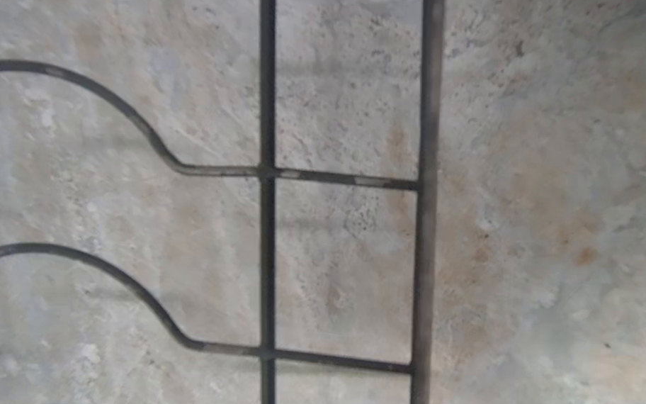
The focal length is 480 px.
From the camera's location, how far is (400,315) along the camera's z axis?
0.120m

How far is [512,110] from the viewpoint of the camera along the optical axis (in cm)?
11.1

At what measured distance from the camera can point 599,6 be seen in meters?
0.105

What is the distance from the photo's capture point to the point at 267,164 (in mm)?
126

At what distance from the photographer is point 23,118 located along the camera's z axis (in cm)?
14.1

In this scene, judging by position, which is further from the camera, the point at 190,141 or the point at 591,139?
the point at 190,141

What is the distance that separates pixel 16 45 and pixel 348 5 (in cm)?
8.4

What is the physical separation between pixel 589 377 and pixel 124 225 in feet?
0.415

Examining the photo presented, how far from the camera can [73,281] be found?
0.464 feet

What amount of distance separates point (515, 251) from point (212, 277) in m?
0.078

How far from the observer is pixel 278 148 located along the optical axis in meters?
0.125

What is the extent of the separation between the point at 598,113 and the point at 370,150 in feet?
0.186

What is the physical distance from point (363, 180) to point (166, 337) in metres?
0.066

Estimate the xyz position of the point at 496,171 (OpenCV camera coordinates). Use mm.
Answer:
(43, -7, 113)

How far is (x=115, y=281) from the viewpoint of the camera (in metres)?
0.138

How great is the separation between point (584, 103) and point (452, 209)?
0.040 meters

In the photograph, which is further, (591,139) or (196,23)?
(196,23)

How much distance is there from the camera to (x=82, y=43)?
0.136 metres

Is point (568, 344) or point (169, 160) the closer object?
point (568, 344)

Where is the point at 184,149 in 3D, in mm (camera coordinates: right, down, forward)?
(-33, -12, 131)

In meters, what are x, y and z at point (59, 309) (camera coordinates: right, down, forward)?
(-0.068, 0.028, 0.143)
